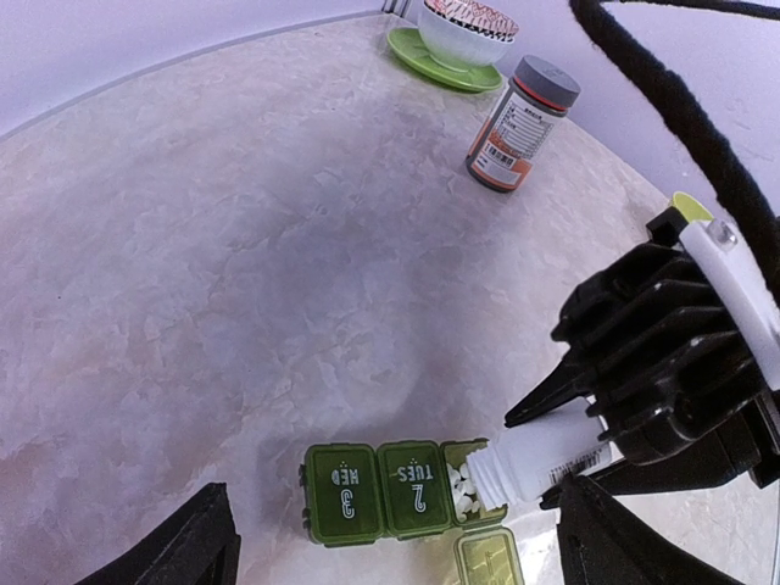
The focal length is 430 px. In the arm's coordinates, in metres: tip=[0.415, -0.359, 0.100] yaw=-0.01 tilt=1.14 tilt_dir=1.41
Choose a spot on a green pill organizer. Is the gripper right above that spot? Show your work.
Green pill organizer: pixel (379, 490)
Where the gripper would land: (341, 532)
Offset right in the picture ≈ 0.015 m
Offset up in the picture ≈ 0.017 m
Picture right, in the arm's axes = (cos(yaw), sin(yaw)) = (cos(-0.01), sin(-0.01)) = (1.000, -0.010)
Picture up, in the arm's axes = (-sin(yaw), cos(yaw)) = (0.010, 1.000)
Move = offset right × picture right + offset up × picture up = 0.015 × (1.000, -0.010) + 0.017 × (0.010, 1.000) = (0.015, 0.017) m
Target = tip + move = (0.415, -0.359) + (0.015, 0.017) = (0.430, -0.342) m
Distance to move = √(0.015² + 0.017²) = 0.023 m
Lined up (within 0.02 m)? 0.023 ≥ 0.02, so no
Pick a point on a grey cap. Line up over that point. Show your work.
Grey cap: pixel (547, 81)
Where the gripper would land: (341, 532)
Offset right in the picture ≈ 0.112 m
Offset up in the picture ≈ 0.263 m
Picture right, in the arm's axes = (cos(yaw), sin(yaw)) = (cos(-0.01), sin(-0.01)) = (1.000, -0.010)
Picture up, in the arm's axes = (-sin(yaw), cos(yaw)) = (0.010, 1.000)
Move = offset right × picture right + offset up × picture up = 0.112 × (1.000, -0.010) + 0.263 × (0.010, 1.000) = (0.115, 0.262) m
Target = tip + move = (0.415, -0.359) + (0.115, 0.262) = (0.530, -0.097) m
Distance to move = √(0.115² + 0.262²) = 0.286 m
Already lined up (within 0.02 m)? 0.286 ≥ 0.02, so no
